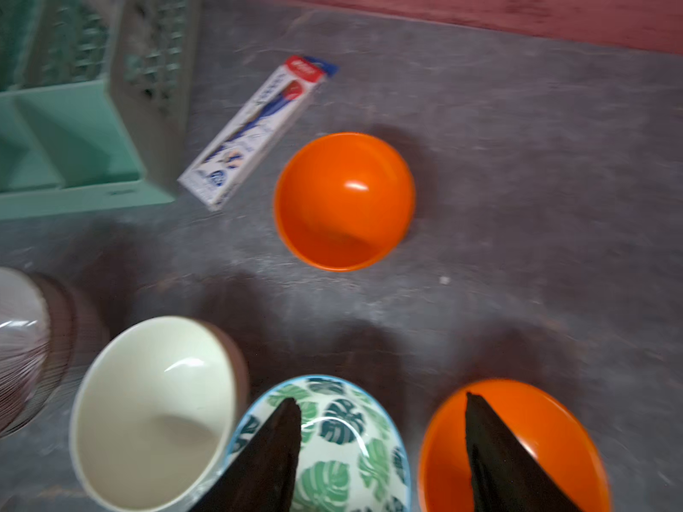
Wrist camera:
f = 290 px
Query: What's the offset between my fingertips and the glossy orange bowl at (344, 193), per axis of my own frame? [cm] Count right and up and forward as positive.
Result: [-3.4, 1.2, 20.5]
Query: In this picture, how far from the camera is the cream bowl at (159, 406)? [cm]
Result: 22.7
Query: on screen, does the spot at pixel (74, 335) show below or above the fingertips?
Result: above
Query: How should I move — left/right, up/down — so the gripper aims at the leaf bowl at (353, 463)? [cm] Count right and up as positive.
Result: [-2.0, -14.9]
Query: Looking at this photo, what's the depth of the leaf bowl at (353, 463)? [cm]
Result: 22.3
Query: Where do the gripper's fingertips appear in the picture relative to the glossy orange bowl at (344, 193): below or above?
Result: below
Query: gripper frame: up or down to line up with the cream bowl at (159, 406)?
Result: down
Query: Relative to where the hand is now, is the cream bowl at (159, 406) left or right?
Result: left
